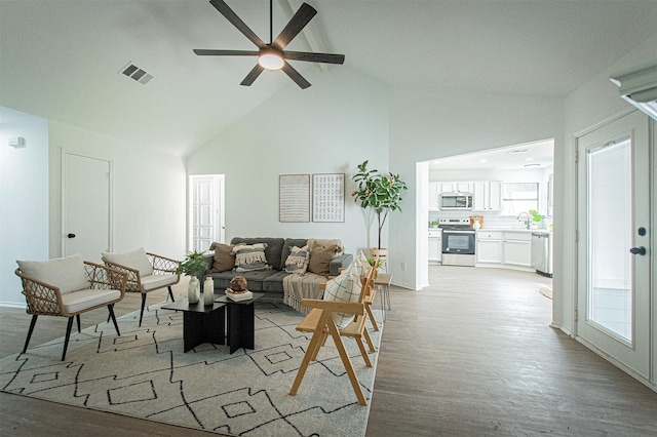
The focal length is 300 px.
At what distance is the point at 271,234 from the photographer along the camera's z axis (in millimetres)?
5895

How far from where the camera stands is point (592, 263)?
2.98 m

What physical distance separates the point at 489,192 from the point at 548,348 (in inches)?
223

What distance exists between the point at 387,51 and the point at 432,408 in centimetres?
403

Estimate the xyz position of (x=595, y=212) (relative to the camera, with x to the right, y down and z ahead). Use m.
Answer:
(2.60, -0.05, 2.95)

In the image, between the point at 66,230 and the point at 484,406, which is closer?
the point at 484,406

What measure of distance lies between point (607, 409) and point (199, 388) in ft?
9.03

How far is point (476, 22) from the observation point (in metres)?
2.75

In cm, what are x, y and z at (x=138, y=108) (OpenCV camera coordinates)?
(-281, -163, 448)

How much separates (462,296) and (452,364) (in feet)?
7.83

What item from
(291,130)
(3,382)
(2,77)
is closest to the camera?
(3,382)

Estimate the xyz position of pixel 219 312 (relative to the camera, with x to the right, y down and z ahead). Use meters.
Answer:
(-1.05, 0.90, 2.92)

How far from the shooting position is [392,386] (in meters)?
2.23

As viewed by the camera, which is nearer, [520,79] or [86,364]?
[86,364]

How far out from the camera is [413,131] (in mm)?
5082

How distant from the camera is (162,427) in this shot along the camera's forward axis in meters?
1.80

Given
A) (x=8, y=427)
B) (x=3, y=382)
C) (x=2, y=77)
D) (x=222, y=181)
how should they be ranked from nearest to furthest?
(x=8, y=427), (x=3, y=382), (x=2, y=77), (x=222, y=181)

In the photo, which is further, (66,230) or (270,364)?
(66,230)

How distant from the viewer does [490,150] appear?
423 centimetres

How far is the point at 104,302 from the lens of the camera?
2.96m

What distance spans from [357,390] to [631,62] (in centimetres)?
328

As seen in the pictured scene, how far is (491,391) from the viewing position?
7.14ft

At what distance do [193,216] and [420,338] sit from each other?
5.53 meters
